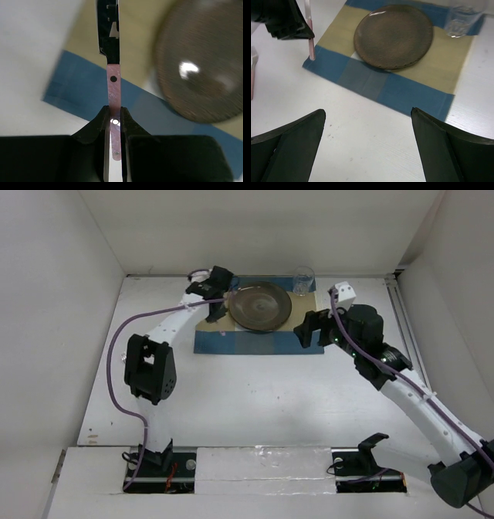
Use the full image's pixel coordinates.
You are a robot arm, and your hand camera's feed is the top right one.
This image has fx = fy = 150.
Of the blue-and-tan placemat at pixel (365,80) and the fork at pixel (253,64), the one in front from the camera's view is the blue-and-tan placemat.
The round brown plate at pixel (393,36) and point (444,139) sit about 43.9 centimeters from each other.
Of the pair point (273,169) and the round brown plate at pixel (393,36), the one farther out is the round brown plate at pixel (393,36).
